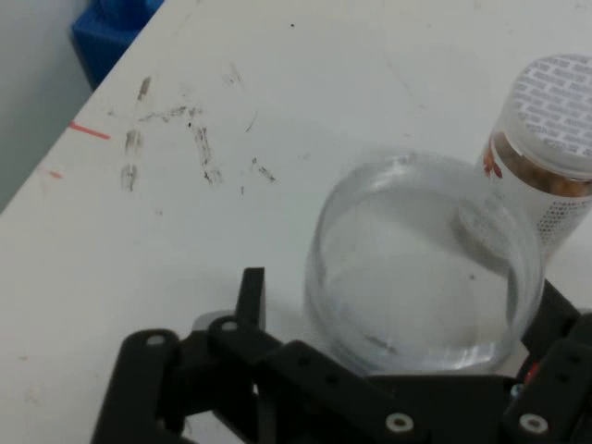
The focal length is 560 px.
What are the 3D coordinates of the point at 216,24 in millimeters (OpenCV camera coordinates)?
(-65, -161, 460)

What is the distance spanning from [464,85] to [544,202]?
180 mm

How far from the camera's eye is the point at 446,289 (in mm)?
329

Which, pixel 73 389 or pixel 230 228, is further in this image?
pixel 230 228

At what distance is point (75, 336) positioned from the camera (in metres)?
0.321

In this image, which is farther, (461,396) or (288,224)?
(288,224)

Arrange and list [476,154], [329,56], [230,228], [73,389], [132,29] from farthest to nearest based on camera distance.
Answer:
1. [132,29]
2. [329,56]
3. [476,154]
4. [230,228]
5. [73,389]

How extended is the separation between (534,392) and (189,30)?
0.419 metres

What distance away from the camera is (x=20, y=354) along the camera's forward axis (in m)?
0.316

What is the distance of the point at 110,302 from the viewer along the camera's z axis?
33.2cm

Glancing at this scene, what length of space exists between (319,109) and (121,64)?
0.158 metres

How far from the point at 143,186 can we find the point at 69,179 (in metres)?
0.050

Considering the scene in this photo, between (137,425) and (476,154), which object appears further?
(476,154)

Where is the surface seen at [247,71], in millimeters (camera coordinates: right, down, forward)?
(-38, -115, 432)

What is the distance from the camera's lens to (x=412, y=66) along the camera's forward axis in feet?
1.425

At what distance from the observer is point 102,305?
0.331 m

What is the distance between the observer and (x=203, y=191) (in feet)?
1.226

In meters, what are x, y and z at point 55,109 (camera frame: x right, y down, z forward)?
(-0.254, -0.117, 0.593)

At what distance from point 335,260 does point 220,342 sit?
0.677 feet

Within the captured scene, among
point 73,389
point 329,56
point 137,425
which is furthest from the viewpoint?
point 329,56

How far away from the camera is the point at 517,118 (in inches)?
9.97

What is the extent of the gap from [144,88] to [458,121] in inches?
9.16

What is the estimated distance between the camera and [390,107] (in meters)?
0.412
